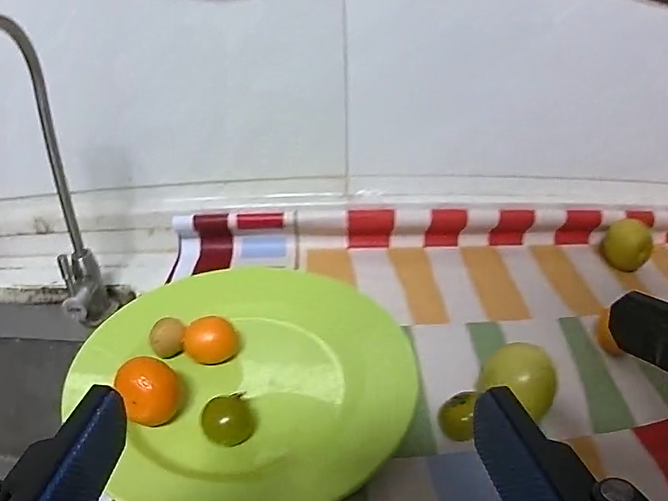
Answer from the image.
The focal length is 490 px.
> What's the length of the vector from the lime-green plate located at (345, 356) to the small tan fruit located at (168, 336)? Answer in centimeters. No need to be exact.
Estimated: 12 centimeters.
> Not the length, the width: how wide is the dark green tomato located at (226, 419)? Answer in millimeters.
That'd be about 29 millimeters.
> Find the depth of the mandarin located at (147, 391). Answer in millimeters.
Close to 258 millimeters.
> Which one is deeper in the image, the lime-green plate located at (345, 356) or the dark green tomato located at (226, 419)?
It would be the lime-green plate.
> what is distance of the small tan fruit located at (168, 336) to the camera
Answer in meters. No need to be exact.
Depth: 0.31 meters.
